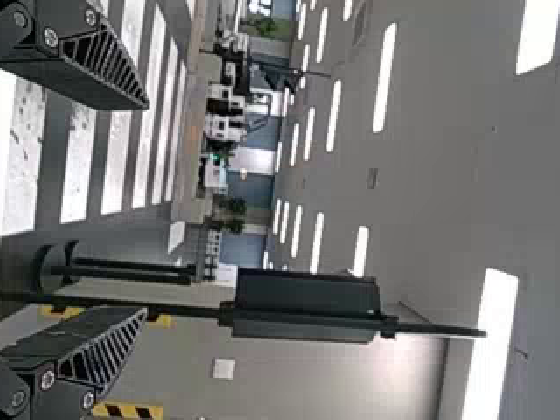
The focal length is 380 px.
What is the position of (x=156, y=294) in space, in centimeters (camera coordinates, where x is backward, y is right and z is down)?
(-256.2, -83.1, 57.5)

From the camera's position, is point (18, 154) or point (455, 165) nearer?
point (18, 154)

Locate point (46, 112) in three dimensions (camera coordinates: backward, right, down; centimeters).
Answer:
(-209.3, -129.6, -54.0)

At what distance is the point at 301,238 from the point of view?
25.559 ft

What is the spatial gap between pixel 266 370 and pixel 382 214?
6.955 ft

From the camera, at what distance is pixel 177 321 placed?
2.37 meters

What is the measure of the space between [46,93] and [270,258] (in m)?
9.49

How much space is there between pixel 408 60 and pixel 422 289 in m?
2.24

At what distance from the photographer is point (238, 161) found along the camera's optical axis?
1151.6 centimetres

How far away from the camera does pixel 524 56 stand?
214.2cm

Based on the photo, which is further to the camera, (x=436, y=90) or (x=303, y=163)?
(x=303, y=163)

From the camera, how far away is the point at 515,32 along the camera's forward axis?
7.314 feet

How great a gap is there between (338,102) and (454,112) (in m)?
3.51

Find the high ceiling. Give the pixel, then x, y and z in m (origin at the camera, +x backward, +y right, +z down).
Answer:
(452, 149), at (-2.765, 1.269, -0.445)

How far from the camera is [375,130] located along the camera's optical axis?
4.38m

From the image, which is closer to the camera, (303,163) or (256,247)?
(303,163)

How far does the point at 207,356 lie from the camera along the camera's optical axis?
239.0cm

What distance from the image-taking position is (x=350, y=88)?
5551 millimetres
